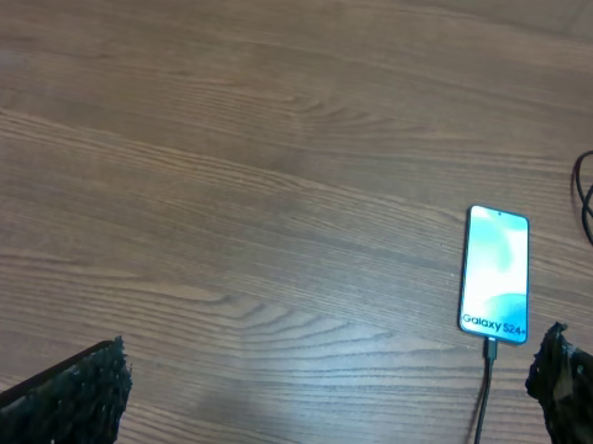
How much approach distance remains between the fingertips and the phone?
For the fingertips to be even with the phone, the arm must advance 31.2 cm.
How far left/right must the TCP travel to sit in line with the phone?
The arm's lateral step to align the jaws with the phone is 20.2 cm to the right.
